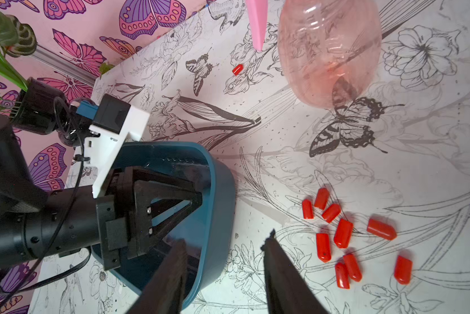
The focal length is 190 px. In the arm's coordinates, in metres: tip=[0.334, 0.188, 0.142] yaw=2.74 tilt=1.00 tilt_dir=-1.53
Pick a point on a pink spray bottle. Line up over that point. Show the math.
Pink spray bottle: at (328, 49)
Going straight down, the gripper lands at: (296, 239)
Offset right in the image ≈ 0.064 m
Offset up in the image ≈ 0.129 m
Image right, in the arm's axes = (cos(yaw), sin(yaw)) = (cos(2.74), sin(2.74)) = (-0.920, 0.391)
Image up, in the arm's axes = (-sin(yaw), cos(yaw)) = (-0.391, -0.920)
Move = offset right * image right + offset up * image up = 0.064 * (-0.920, 0.391) + 0.129 * (-0.391, -0.920) = (-0.109, -0.094) m
Goal = tip + move = (0.334, 0.188) + (-0.109, -0.094) = (0.225, 0.094) m
Distance to move = sqrt((-0.109)^2 + (-0.094)^2) = 0.144 m
Lined up before moving (within 0.02 m)? 0.144 >= 0.02, so no
